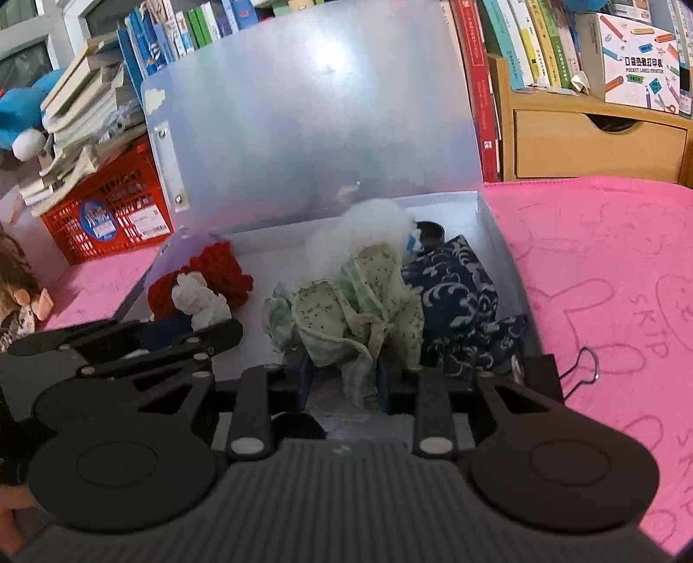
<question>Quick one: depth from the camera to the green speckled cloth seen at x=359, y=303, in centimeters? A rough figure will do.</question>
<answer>13cm</answer>
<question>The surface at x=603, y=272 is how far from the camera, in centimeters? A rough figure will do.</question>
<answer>18cm</answer>
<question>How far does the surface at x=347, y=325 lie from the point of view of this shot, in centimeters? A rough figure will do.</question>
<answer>13cm</answer>
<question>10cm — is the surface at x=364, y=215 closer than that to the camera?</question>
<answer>no</answer>
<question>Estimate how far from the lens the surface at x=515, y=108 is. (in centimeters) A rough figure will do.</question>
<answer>24cm</answer>
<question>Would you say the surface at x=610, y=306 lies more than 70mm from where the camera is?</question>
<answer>yes</answer>
